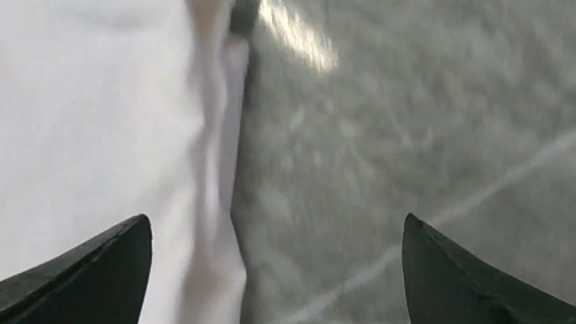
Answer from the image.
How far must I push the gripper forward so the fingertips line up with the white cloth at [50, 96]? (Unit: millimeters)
Looks like 93 mm.
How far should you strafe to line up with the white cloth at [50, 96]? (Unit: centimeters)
Approximately 10.6 cm to the left.
